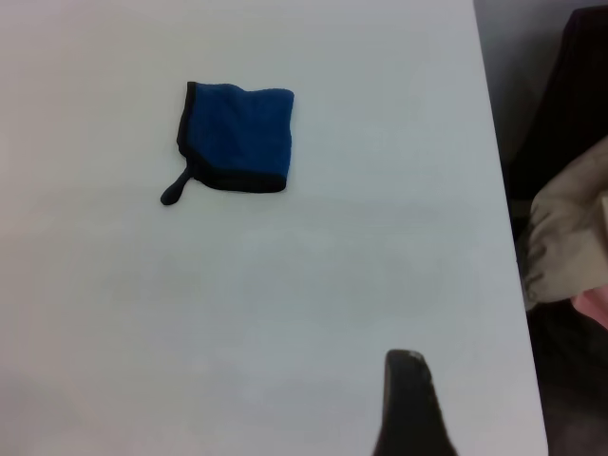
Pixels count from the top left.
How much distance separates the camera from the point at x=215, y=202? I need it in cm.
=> About 53.3 centimetres
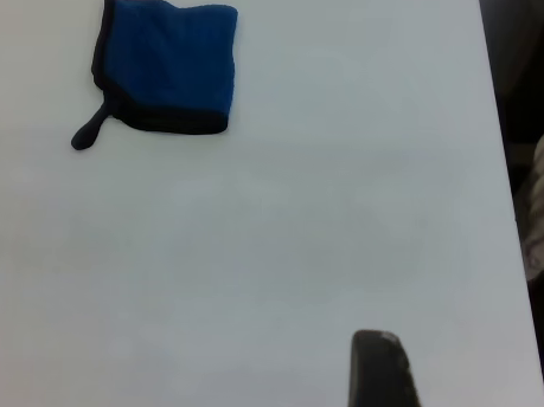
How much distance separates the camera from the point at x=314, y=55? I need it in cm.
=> About 57.6 centimetres
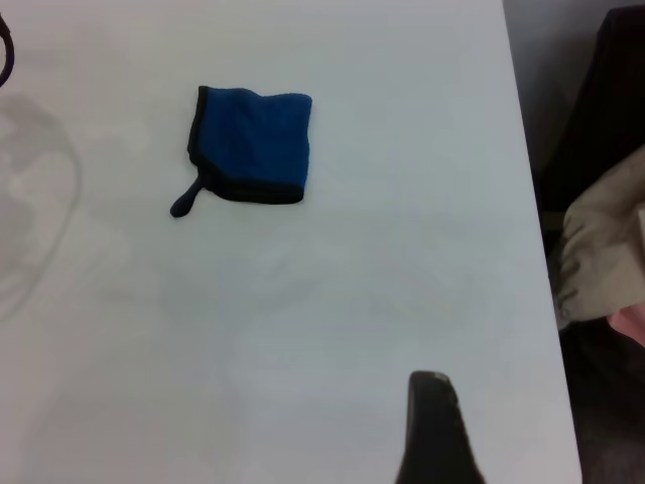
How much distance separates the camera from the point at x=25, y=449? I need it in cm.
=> About 43.9 centimetres
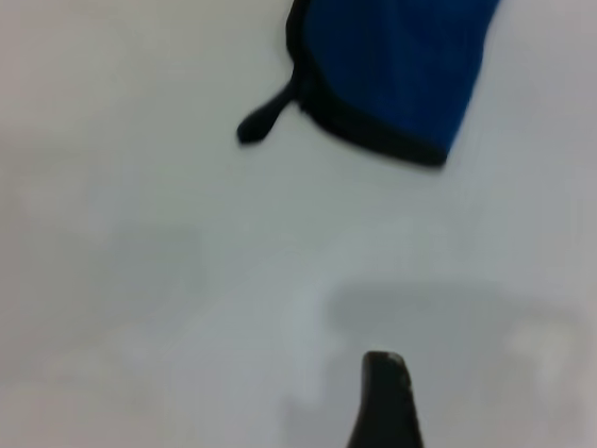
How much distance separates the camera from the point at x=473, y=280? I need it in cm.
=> About 35.6 centimetres
